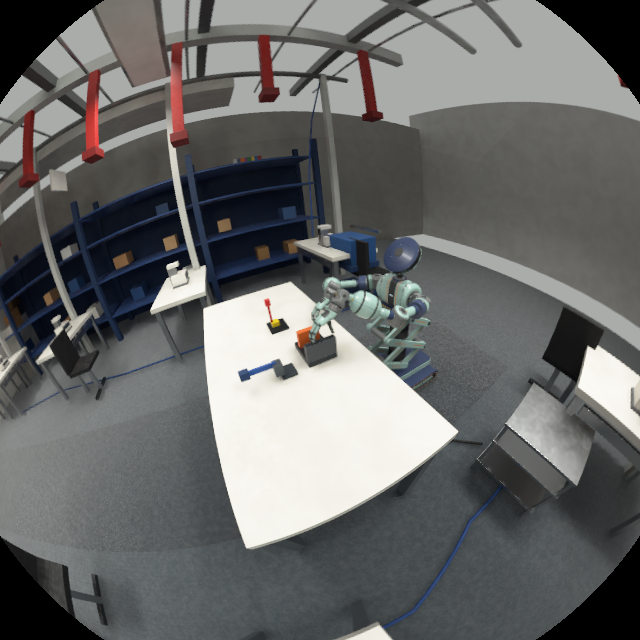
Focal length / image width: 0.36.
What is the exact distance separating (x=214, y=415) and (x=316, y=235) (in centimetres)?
546.3

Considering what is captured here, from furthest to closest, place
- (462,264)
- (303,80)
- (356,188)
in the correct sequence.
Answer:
(356,188) → (462,264) → (303,80)

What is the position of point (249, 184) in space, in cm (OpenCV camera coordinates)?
(-137.8, -264.8, 387.6)

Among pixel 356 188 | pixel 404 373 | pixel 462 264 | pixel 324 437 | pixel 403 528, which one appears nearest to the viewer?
pixel 324 437

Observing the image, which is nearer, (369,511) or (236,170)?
(369,511)

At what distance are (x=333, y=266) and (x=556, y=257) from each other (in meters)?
5.571

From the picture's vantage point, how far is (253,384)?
1073 millimetres

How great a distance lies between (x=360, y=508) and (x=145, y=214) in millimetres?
5159

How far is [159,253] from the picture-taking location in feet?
11.062

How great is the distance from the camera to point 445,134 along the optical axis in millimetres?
4674

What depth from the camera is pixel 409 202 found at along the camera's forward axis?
648.3 cm

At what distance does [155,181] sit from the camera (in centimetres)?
341.8

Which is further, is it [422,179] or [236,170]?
[422,179]

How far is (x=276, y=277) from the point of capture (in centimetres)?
462.6

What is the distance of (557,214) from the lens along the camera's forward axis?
9.607 feet

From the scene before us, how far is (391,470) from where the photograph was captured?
646 millimetres

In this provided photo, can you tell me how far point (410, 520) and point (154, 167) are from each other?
6.389m

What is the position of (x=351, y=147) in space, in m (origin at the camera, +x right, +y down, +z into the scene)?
(0.830, -4.546, 4.926)

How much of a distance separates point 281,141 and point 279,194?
5.074 ft

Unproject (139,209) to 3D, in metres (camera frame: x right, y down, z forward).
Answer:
(-3.374, -2.066, 3.080)

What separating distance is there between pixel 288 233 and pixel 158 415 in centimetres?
414.7

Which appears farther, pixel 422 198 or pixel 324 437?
pixel 422 198

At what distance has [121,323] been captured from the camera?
147.43 inches
